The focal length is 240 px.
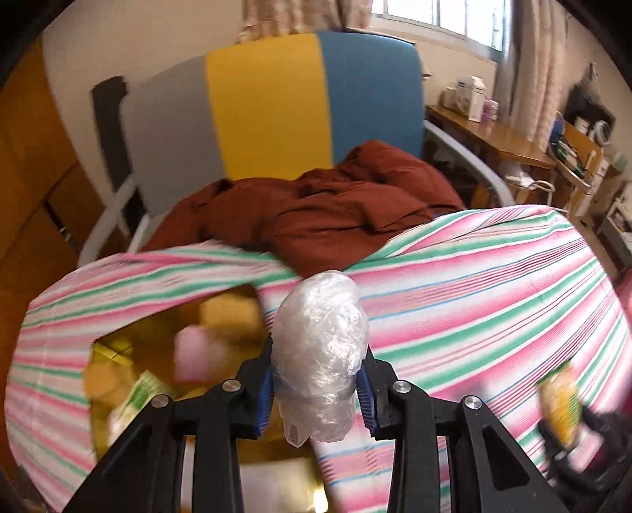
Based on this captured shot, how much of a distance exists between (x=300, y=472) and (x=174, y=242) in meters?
0.542

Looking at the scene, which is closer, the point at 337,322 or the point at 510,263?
the point at 337,322

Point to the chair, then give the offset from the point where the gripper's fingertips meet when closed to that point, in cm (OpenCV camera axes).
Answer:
[268, 102], offset (-14.8, -58.5, 48.7)

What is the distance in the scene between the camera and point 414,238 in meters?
0.351

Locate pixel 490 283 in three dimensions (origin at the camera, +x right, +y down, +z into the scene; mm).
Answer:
(275, 12, 307)

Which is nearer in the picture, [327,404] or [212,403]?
[212,403]

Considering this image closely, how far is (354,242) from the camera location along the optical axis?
33.4cm

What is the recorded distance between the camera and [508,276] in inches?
12.21

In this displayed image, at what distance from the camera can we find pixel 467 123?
2.458ft

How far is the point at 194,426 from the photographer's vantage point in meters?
0.062

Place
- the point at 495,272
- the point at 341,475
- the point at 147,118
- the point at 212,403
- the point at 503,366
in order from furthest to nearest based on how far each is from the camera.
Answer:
the point at 147,118, the point at 495,272, the point at 503,366, the point at 341,475, the point at 212,403

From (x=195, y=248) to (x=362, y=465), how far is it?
1.271 ft

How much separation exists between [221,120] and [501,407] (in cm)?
95.6

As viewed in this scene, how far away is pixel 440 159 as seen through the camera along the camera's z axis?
3.764 feet

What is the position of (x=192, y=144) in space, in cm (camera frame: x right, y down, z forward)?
(-41.8, -44.7, 66.2)

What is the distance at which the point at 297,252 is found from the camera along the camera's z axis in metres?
0.308

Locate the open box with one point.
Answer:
[118, 343]

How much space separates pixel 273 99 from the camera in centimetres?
61.1

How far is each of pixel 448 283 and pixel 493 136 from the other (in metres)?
0.882
